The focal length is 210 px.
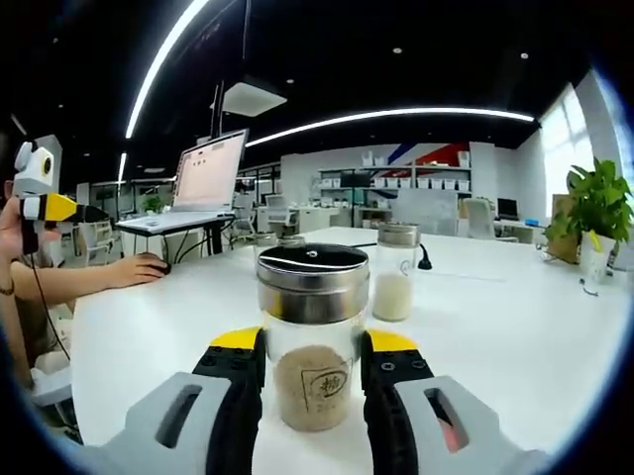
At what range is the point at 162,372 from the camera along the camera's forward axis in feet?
0.421

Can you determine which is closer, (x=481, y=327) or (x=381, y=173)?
(x=481, y=327)

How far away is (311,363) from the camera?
83 mm

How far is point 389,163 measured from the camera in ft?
15.902

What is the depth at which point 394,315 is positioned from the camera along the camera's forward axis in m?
0.239

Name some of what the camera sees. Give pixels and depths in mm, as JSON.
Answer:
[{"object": "seasoning bottle", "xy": [312, 331], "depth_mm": 80}]

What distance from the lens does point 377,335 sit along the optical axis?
0.093 metres

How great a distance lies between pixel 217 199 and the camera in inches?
21.54

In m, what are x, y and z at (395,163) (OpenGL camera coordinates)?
(2.028, 1.833, -4.756)

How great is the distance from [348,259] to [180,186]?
767 mm

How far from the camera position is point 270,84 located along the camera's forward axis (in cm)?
237.2

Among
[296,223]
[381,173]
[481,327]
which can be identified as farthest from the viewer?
[381,173]

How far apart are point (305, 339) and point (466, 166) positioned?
5.110m

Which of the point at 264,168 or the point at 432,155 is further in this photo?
the point at 264,168

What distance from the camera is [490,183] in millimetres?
3245

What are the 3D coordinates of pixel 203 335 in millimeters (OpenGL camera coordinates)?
(-132, -118, -203)

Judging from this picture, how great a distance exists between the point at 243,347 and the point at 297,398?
0.044 metres

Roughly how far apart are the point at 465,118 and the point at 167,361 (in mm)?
5417
